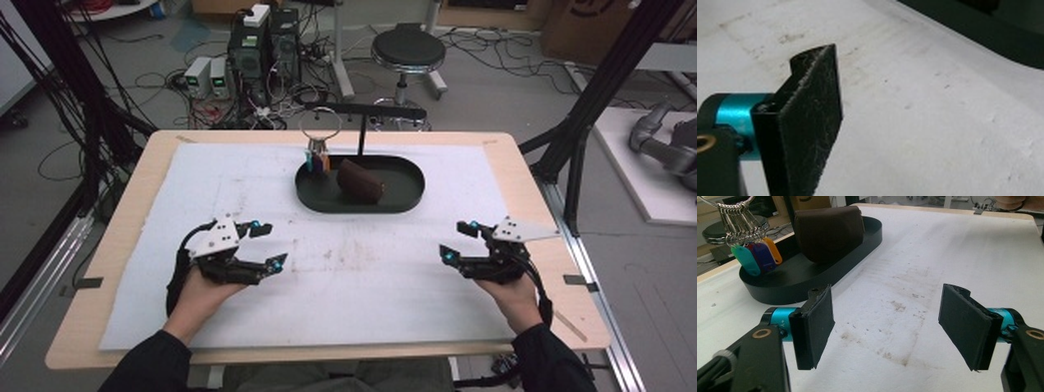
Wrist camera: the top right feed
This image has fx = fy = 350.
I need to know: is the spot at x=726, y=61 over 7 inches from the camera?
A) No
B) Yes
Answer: B
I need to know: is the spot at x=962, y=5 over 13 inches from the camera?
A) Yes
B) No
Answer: B
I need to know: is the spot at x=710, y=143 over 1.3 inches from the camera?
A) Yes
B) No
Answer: A
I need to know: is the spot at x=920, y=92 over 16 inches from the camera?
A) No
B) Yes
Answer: A
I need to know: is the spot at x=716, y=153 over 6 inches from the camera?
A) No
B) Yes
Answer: A
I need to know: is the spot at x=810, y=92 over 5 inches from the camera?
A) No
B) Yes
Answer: A
